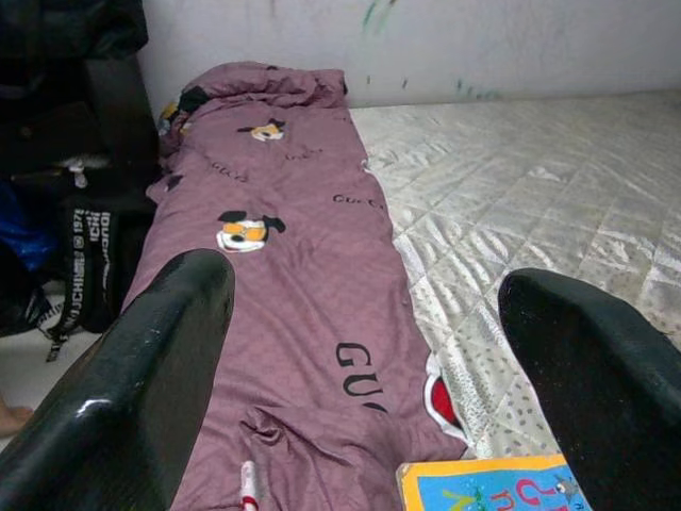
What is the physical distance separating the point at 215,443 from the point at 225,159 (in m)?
0.706

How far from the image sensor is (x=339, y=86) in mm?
1237

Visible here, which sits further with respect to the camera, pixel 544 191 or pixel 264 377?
pixel 544 191

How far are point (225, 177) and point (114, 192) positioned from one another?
0.346m

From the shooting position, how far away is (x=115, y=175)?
40.98 inches

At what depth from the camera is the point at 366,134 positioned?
3.887 feet

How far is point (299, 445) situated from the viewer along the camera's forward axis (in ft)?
1.274

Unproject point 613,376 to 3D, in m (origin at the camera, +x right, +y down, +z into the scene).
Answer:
(0.040, 0.018, 0.064)

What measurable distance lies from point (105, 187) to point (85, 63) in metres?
0.290

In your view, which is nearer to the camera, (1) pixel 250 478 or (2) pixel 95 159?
(1) pixel 250 478

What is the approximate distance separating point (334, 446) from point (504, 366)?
0.261m

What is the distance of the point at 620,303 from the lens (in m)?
0.075

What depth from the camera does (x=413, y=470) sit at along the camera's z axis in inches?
15.90

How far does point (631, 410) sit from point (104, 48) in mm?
1080

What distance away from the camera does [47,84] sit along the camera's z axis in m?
0.887

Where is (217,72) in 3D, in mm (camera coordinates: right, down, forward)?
(-358, -515, 1230)

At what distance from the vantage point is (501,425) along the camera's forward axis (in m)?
0.470

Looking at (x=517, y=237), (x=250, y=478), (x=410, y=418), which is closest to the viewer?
(x=250, y=478)

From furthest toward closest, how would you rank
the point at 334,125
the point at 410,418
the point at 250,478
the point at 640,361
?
1. the point at 334,125
2. the point at 410,418
3. the point at 250,478
4. the point at 640,361

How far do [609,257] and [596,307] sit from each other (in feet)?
2.500

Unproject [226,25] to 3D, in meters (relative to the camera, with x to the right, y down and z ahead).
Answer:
(-0.327, -0.641, 1.207)

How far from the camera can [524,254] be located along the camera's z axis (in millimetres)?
725

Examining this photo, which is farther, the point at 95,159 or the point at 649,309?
the point at 95,159
